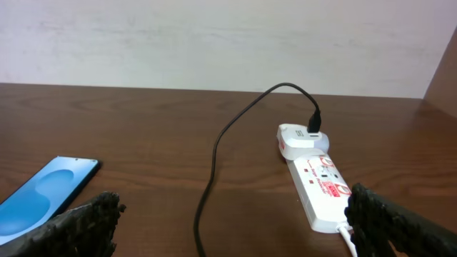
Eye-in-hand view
fingertip plane to the phone: 0.156 meters
the phone left or right of hand: Left
fingertips to the white adaptor @ (x=323, y=188): 0.241 meters
